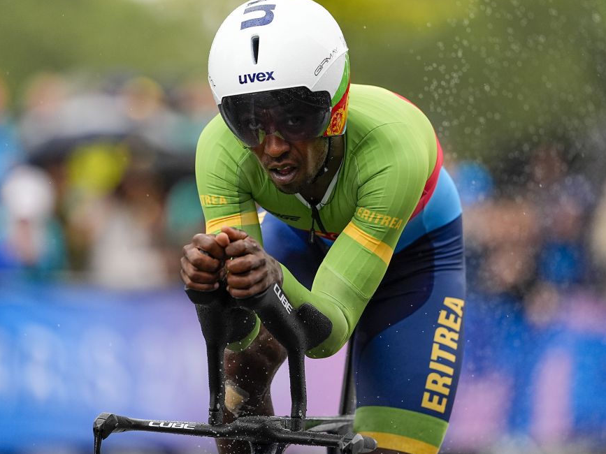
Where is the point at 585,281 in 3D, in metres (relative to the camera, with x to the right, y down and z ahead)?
(2.46, 0.48, 18.95)

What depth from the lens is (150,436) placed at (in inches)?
623

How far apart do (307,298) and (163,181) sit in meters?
9.79

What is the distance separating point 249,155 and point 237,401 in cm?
136

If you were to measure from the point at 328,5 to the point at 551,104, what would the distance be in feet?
13.2

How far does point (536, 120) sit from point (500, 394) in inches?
140

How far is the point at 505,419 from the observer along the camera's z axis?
17151 millimetres

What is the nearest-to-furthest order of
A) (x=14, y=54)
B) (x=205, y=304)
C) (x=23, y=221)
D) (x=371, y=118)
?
(x=205, y=304) → (x=371, y=118) → (x=23, y=221) → (x=14, y=54)

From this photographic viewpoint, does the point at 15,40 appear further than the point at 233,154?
Yes

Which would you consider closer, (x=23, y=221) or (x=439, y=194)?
(x=439, y=194)

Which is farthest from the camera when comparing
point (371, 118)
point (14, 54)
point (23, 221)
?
point (14, 54)

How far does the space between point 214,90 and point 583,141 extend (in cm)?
1241

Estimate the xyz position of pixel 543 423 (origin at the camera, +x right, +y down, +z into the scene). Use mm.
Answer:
(1945, 1592, 17571)

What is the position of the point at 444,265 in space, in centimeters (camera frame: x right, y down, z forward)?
(67, 18, 1020)

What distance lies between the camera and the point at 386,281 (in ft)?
33.1

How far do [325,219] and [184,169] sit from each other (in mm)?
8448

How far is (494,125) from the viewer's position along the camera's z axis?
61.8ft

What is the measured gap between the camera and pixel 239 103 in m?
7.84

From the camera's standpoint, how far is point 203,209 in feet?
29.8

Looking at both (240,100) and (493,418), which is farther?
(493,418)

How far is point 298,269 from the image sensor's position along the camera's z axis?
1044 centimetres

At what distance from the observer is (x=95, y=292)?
631 inches

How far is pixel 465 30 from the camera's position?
22.8m
